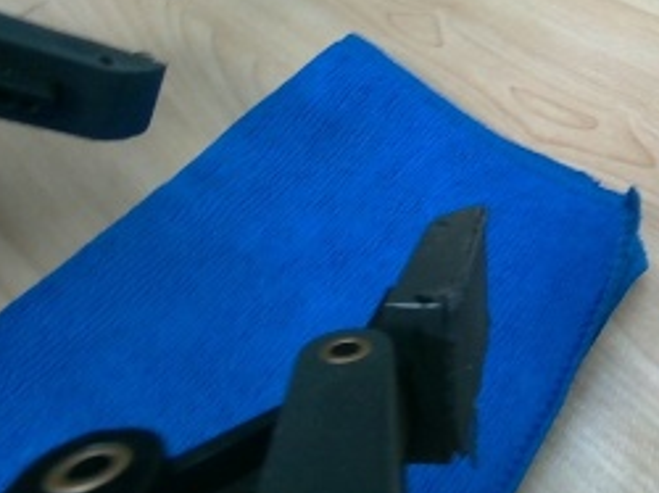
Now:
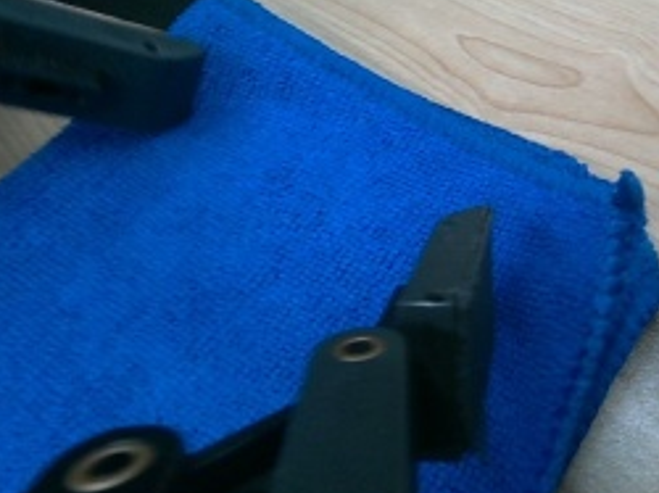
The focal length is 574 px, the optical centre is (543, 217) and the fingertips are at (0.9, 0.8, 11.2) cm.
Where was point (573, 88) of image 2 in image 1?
[590, 130]
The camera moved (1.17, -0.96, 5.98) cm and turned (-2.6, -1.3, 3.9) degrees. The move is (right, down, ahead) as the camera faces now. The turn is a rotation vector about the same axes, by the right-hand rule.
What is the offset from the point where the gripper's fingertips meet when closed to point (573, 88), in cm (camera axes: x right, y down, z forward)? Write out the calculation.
Same point in image 1: (590, 130)
Lens distortion: small
With the camera's turn undone = (590, 130) rotated by (2.6, 1.3, -3.9) degrees = (597, 99)
Shift in x = 597 - 573 = 24 px
Pixels from centre = 597 - 543 = 54 px
Depth = (focal length * move right - pixels from centre * move ahead) / shift = (574 * 1.17 - 54 * 5.98) / 24 = (671.58 - 322.92) / 24 = 348.66 / 24 = 14.5 cm
Right of the camera = (x - centre x) * depth / focal length = (573 - 543) * 14.5 / 574 = 0.8 cm
Down from the camera = (y - centre y) * depth / focal length = (88 - 217) * 14.5 / 574 = -3.3 cm
From the fingertips = (right, down, depth) - fingertips = (0.8, -3.3, 14.5) - (0.9, 0.8, 11.2) = (-0.1, -4.1, 3.3) cm
Between the fingers? no
